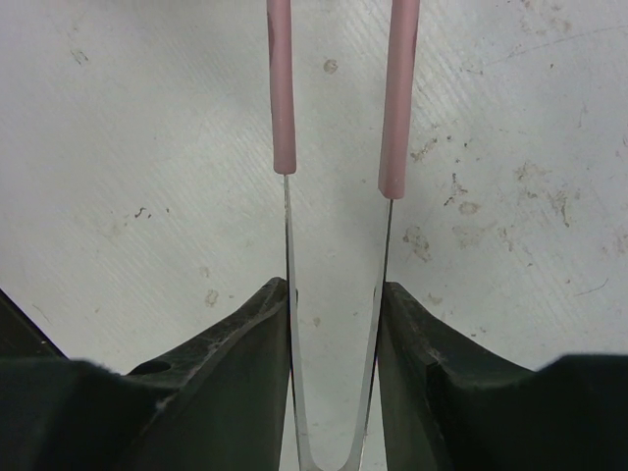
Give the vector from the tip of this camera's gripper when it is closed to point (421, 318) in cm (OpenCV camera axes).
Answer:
(1.9, 0.2, -4.8)

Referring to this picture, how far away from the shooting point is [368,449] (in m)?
0.274

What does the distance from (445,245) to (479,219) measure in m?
0.022

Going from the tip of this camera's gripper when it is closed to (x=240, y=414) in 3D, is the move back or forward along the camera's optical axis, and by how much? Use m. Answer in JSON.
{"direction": "back", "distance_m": 0.078}

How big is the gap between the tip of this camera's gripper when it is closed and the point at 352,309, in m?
0.099

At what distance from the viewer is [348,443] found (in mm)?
274

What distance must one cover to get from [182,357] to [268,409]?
2.9 cm

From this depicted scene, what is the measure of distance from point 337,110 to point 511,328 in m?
0.155

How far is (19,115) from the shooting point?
23.4cm

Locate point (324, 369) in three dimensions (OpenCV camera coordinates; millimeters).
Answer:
(7, 81, 259)

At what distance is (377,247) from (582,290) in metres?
0.115

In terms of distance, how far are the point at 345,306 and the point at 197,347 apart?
0.538 ft

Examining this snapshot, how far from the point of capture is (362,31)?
199 millimetres

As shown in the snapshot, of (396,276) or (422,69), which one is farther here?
(396,276)

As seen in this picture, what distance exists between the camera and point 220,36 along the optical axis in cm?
20.8

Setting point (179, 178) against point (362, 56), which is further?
point (179, 178)

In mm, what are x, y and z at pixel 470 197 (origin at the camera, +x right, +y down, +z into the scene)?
(81, -20, 215)

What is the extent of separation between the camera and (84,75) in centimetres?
22.3

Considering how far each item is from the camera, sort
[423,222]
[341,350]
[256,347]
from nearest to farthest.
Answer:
[256,347] → [423,222] → [341,350]

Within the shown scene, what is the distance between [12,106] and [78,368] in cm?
25.6

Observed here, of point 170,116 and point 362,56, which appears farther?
point 170,116

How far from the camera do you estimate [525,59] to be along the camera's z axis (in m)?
0.192

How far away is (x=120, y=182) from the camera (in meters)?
0.238

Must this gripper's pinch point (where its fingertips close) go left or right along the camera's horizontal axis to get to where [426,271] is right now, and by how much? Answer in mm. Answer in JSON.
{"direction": "right", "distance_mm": 55}

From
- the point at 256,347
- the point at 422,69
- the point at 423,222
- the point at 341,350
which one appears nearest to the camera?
the point at 256,347

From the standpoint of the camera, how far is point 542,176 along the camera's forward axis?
20.7 centimetres

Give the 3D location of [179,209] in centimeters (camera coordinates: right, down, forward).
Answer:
(-7.3, -1.4, 23.9)
